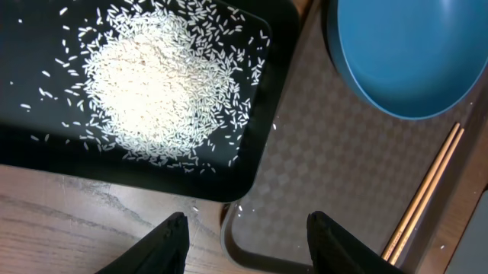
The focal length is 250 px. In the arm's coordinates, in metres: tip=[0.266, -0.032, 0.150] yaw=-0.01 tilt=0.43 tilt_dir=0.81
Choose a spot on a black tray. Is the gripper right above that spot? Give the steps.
Black tray: pixel (29, 46)
Spot straight below the gripper: (197, 148)
Offset right in the image ≈ -0.130 m
Offset up in the image ≈ 0.088 m
Image right, in the arm's axes = (cos(yaw), sin(yaw)) = (cos(-0.01), sin(-0.01)) = (1.000, -0.010)
Image up, in the arm's axes = (-sin(yaw), cos(yaw)) = (0.010, 1.000)
Move = offset right × image right + offset up × image up = -0.130 × (1.000, -0.010) + 0.088 × (0.010, 1.000) = (-0.129, 0.089) m
New position = tip + move = (0.266, -0.032) + (-0.129, 0.089) = (0.137, 0.057) m
Length of the move = √((-0.129)² + 0.089²) = 0.157 m
Lined up (within 0.02 m)? 0.157 ≥ 0.02, so no
